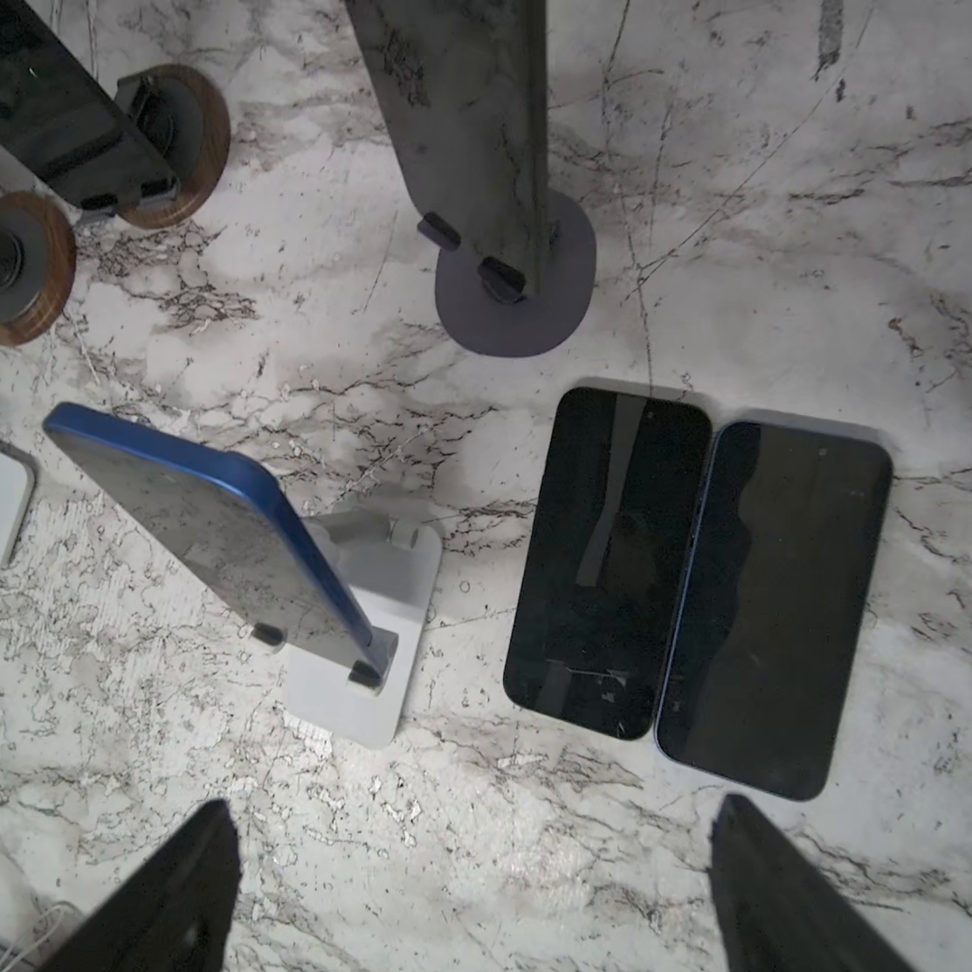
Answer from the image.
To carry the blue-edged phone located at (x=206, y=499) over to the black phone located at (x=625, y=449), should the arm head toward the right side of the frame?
yes

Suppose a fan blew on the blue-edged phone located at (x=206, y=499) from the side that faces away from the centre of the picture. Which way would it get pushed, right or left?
right

